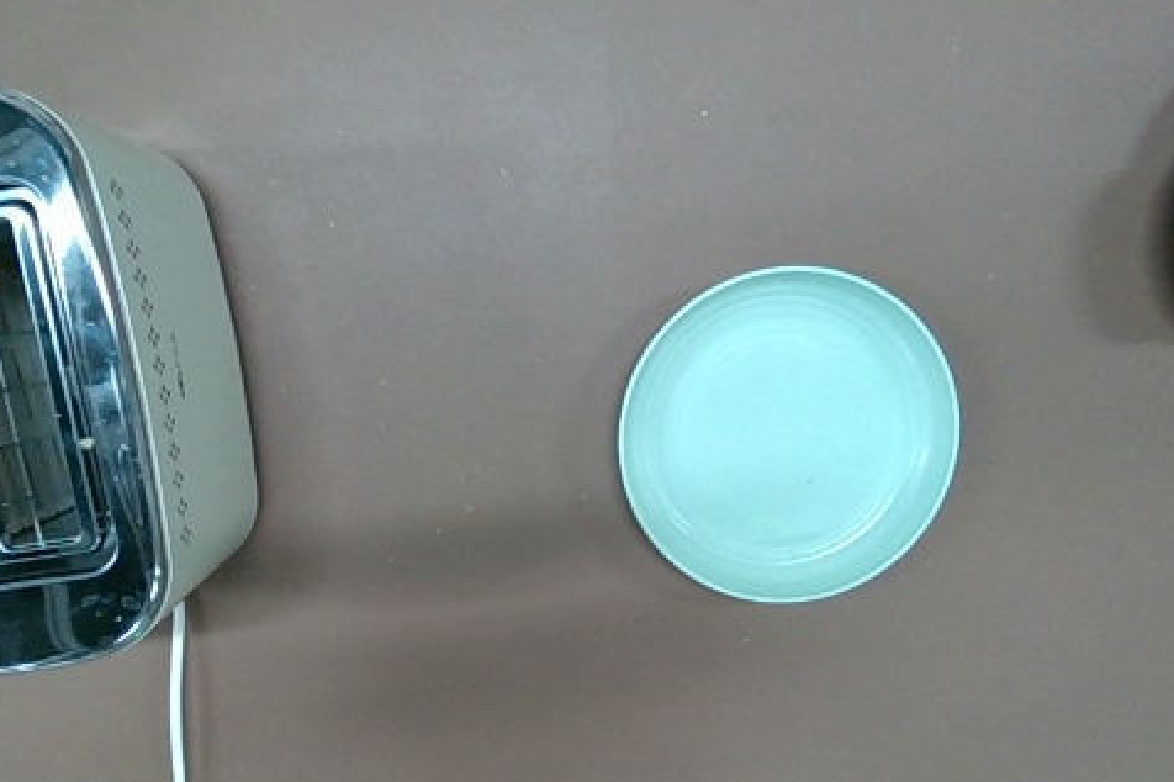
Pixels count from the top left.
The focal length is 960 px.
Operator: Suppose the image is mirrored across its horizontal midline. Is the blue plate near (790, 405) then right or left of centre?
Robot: Right
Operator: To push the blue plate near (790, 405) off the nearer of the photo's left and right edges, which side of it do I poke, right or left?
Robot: Left
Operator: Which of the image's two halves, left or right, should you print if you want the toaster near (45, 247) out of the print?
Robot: Right
